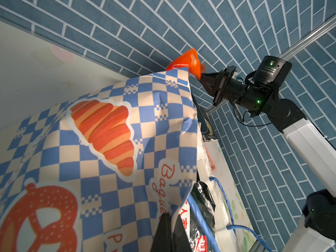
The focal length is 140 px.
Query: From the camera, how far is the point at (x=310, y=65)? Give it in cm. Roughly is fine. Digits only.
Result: 68
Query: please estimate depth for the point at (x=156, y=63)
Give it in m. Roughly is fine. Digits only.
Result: 0.58
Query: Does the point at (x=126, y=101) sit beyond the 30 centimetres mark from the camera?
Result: no
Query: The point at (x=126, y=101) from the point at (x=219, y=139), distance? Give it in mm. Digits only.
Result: 905
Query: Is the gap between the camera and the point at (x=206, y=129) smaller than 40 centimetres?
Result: no
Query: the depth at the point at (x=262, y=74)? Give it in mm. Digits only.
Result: 336
